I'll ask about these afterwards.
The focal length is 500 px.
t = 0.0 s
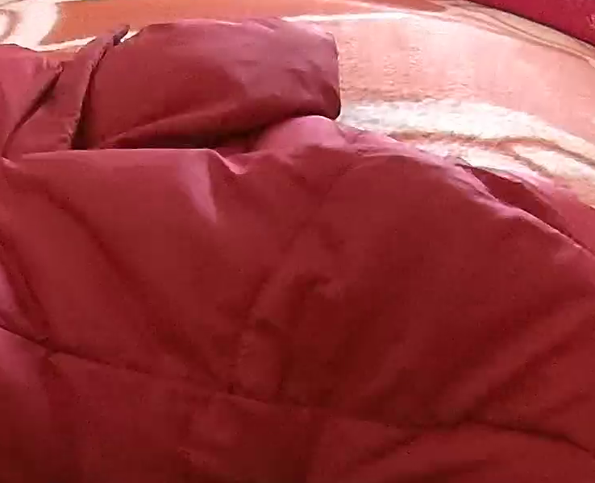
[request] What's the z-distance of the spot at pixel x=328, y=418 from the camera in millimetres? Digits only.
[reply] 111
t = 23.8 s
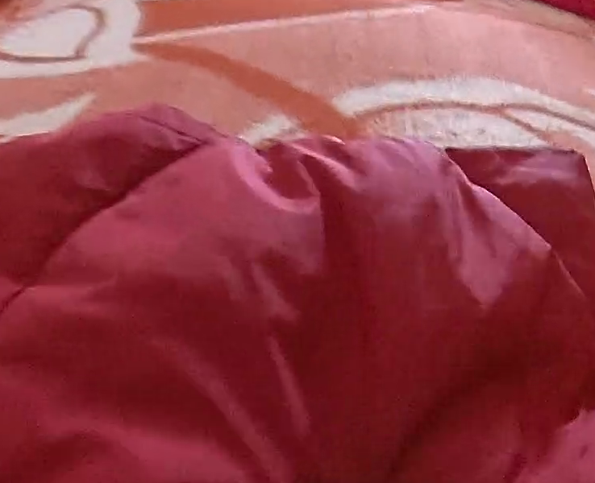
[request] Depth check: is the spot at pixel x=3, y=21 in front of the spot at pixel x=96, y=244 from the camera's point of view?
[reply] no
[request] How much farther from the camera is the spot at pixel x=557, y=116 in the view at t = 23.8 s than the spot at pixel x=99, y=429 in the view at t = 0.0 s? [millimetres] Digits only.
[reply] 298
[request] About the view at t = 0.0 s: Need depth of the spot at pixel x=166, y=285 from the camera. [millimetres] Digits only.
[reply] 114
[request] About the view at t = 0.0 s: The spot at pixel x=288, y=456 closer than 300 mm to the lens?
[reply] yes
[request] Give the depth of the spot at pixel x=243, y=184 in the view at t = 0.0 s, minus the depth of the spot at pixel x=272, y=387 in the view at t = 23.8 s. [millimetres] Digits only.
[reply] 23
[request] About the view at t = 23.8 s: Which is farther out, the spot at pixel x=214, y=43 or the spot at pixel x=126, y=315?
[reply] spot at pixel x=214, y=43
